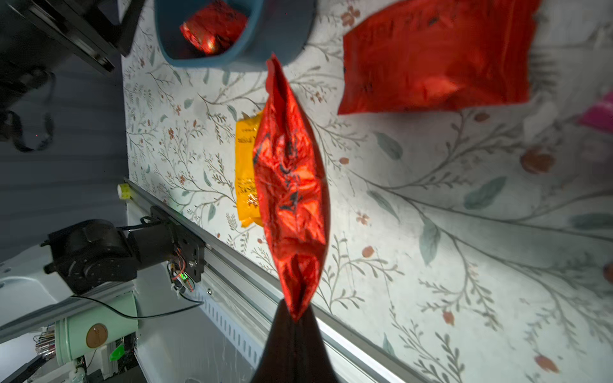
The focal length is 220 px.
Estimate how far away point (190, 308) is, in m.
0.394
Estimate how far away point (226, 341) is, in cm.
32.4
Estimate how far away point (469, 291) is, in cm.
13.4
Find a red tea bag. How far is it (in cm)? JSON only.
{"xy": [435, 55], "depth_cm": 11.1}
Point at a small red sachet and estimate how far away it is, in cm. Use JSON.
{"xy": [284, 131], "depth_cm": 8.4}
